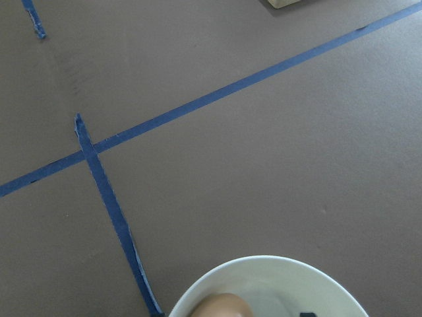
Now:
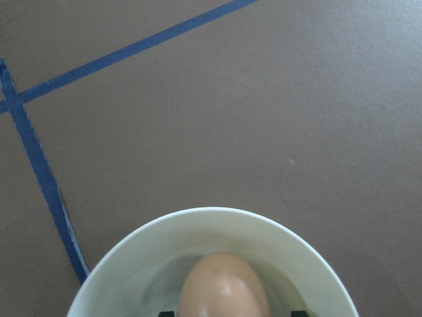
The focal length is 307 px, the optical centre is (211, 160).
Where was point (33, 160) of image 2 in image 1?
[108, 203]
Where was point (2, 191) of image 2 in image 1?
[82, 229]
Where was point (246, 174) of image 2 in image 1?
[285, 221]
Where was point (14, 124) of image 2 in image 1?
[91, 171]
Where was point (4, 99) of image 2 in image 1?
[81, 149]
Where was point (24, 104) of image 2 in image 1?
[98, 154]
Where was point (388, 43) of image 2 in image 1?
[404, 107]
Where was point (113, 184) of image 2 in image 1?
[174, 226]
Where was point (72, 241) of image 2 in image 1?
[142, 274]
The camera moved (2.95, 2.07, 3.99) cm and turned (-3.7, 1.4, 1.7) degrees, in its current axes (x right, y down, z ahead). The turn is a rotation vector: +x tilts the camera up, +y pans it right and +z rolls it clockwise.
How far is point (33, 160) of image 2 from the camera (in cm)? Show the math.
Match in image 1: (108, 203)
Lens distortion: small
With the camera's turn undone = (108, 203) rotated by (3.7, -1.4, -1.7) degrees = (101, 186)
Parallax in x = 101 - 33 = 68 px
Pixels from centre = 101 - 211 = -110 px
Depth = (focal length * move right - pixels from centre * move ahead) / parallax = (307 * 2.95 - (-110) * 3.99) / 68 = (905.65 - (-438.9)) / 68 = 1344.55 / 68 = 19.8 cm
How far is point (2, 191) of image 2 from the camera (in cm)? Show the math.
Match in image 1: (82, 229)
Lens distortion: small
With the camera's turn undone = (82, 229) rotated by (3.7, -1.4, -1.7) degrees = (77, 213)
Parallax in x = 77 - 2 = 75 px
Pixels from centre = 77 - 211 = -134 px
Depth = (focal length * move right - pixels from centre * move ahead) / parallax = (307 * 2.95 - (-134) * 3.99) / 75 = (905.65 - (-534.66)) / 75 = 1440.31 / 75 = 19.2 cm
